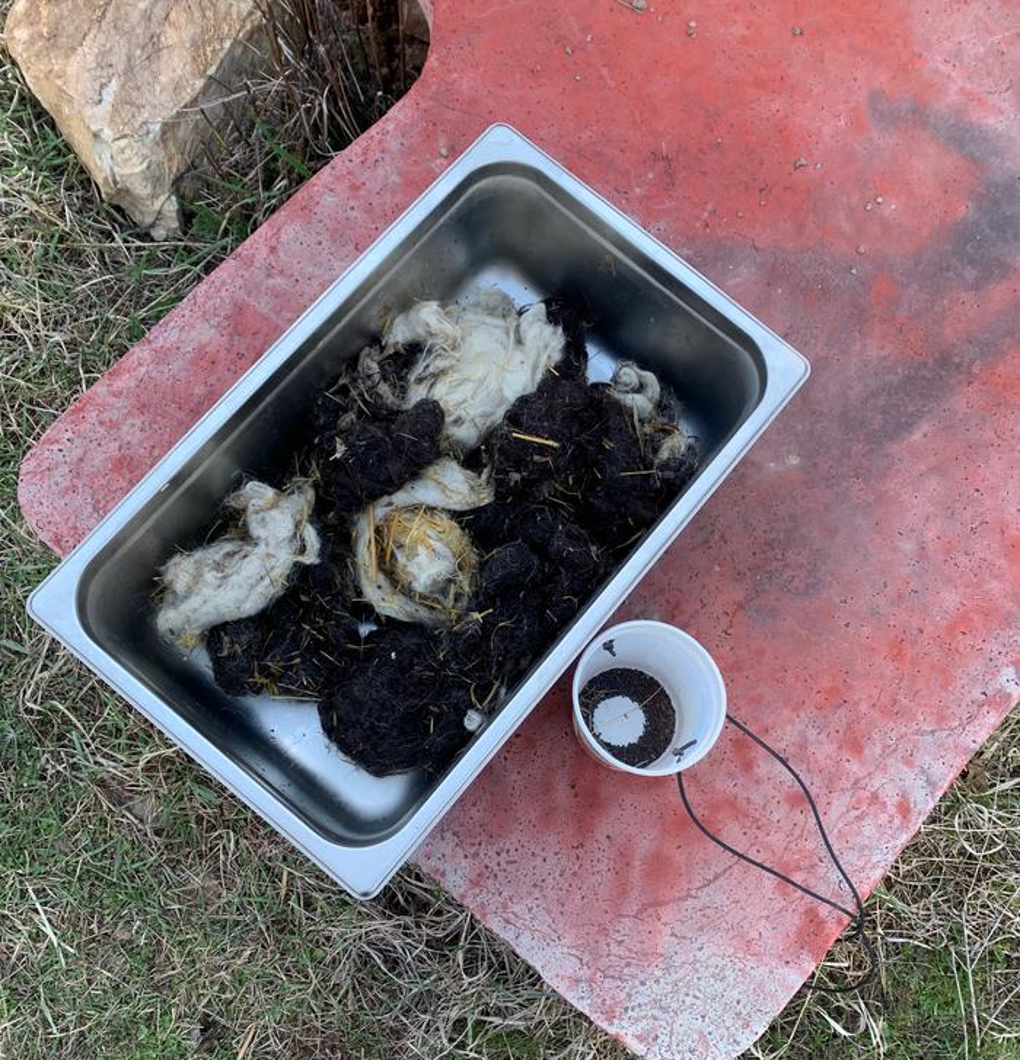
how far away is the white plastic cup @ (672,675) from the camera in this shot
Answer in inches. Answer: 42.4
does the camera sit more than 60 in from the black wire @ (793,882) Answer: No.
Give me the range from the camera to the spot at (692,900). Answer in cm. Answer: 106.3
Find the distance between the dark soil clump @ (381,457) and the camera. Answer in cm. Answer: 99.2
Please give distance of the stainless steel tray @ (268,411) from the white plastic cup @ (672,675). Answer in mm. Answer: 387
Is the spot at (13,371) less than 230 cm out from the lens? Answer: Yes.
